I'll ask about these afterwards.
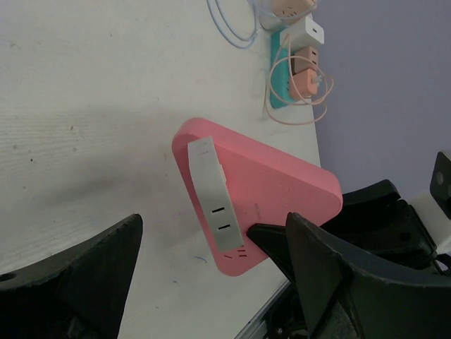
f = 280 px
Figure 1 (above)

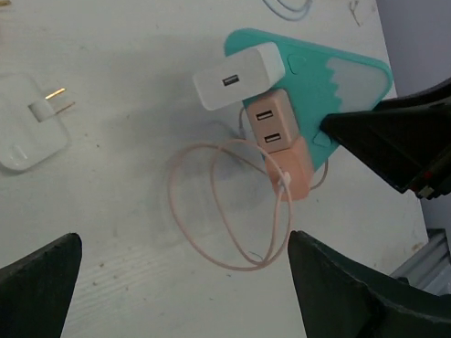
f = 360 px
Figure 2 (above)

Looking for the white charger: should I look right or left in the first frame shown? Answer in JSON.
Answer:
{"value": "right"}
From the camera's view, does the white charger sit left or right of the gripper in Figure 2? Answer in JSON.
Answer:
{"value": "left"}
